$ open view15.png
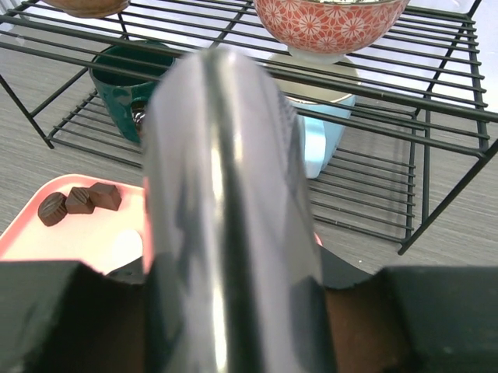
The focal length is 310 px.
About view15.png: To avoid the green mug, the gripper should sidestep right.
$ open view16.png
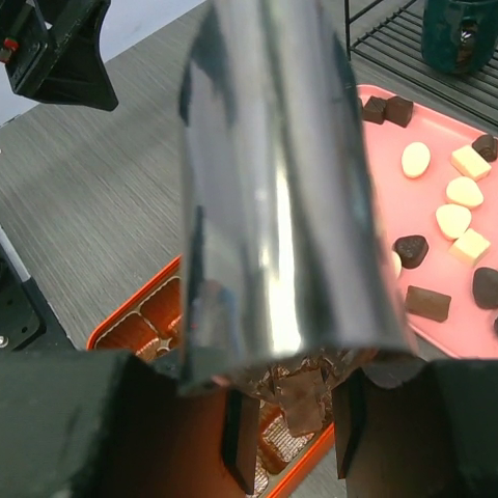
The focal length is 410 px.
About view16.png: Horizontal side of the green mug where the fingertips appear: left
